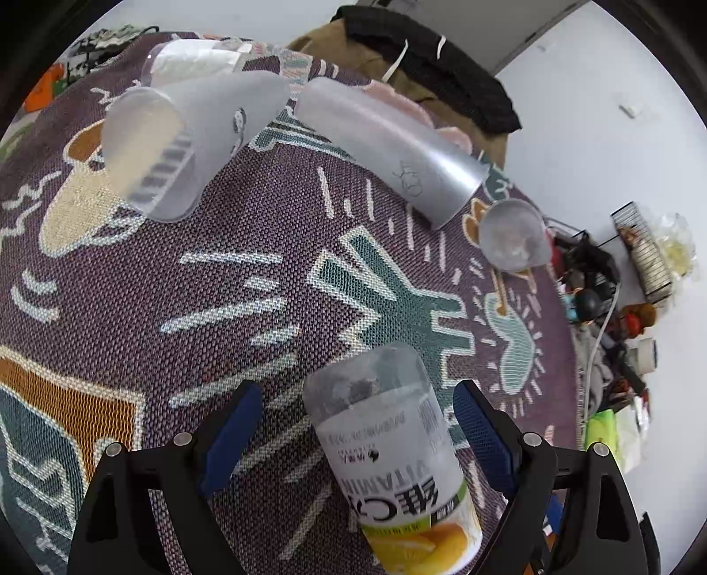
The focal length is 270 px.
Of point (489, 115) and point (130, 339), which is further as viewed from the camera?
point (489, 115)

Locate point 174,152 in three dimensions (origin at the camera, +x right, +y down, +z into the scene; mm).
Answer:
(-141, -120, 151)

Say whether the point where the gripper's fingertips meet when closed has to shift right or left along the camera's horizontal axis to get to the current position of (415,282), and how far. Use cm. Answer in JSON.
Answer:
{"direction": "right", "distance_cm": 4.9}

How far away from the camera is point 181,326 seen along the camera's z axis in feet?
0.41

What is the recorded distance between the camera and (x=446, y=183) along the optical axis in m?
0.20

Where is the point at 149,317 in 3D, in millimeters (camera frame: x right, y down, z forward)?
(-111, 5, 116)

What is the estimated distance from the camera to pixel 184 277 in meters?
0.13

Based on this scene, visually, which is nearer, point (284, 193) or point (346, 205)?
point (284, 193)

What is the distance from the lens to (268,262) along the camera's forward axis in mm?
163

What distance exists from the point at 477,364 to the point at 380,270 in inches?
4.82

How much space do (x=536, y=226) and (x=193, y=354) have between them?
0.33 m

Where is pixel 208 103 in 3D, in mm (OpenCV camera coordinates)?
(-77, -106, 96)

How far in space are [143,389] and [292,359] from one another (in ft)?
0.28

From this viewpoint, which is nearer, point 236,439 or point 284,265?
point 236,439

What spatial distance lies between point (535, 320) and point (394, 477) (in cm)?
33.1

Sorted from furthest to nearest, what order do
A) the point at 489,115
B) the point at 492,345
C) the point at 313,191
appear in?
1. the point at 489,115
2. the point at 492,345
3. the point at 313,191

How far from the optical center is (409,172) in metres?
0.21

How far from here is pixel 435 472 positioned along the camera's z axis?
97mm

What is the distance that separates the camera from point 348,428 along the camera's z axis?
10.3 centimetres

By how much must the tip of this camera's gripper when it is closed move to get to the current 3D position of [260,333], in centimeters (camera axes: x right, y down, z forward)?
(-5.3, -2.0, 1.5)

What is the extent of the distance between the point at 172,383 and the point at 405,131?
0.823 ft

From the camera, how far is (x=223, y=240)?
15.3 cm

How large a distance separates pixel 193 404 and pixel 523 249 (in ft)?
1.09

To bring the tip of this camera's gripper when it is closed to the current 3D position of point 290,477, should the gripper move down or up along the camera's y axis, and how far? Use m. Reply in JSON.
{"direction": "down", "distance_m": 0.058}

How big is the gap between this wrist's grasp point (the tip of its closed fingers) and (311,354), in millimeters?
37

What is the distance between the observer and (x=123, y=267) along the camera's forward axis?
0.11 metres

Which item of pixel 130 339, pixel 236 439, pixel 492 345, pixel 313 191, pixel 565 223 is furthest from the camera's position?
pixel 565 223
